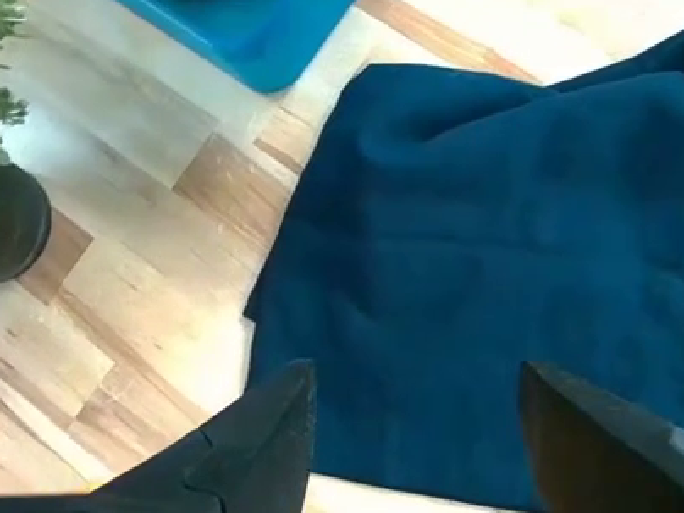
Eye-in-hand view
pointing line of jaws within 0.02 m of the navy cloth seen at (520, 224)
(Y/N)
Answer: N
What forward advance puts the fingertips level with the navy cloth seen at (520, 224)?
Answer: Approximately 15.1 cm
